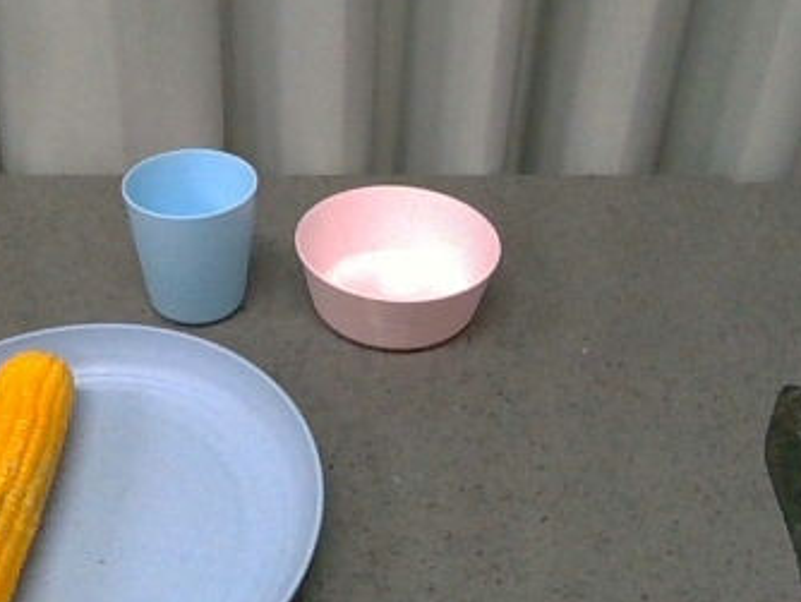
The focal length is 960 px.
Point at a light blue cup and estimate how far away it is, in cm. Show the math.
Position in the image: (188, 197)
Edge pixels: (133, 236), (250, 236)
Apparent size = 250 - 133 = 117 px
Actual size ≈ 6.6 cm
Depth = focal length × actual size / apparent size = 960 × 6.6 / 117 = 54.2 cm
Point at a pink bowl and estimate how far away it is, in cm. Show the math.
Position in the image: (401, 257)
Edge pixels: (305, 267), (495, 267)
Apparent size = 495 - 305 = 190 px
Actual size ≈ 11.2 cm
Depth = focal length × actual size / apparent size = 960 × 11.2 / 190 = 56.6 cm
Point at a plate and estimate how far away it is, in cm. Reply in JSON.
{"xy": [176, 538], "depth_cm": 42.3}
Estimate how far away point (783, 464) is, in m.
0.10
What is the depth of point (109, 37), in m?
0.66
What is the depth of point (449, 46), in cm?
68.3
